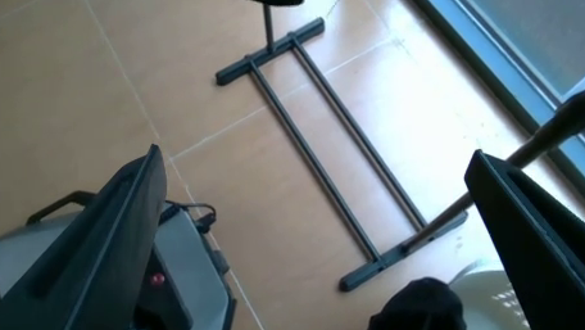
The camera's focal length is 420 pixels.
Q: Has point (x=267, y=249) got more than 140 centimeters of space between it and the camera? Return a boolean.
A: false
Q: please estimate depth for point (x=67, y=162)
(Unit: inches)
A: 49.2 inches
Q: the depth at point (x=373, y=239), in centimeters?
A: 114.6 centimeters
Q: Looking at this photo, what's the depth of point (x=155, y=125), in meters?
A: 1.279 meters
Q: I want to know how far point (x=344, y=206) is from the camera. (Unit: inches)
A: 46.1 inches
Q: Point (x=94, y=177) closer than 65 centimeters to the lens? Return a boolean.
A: false
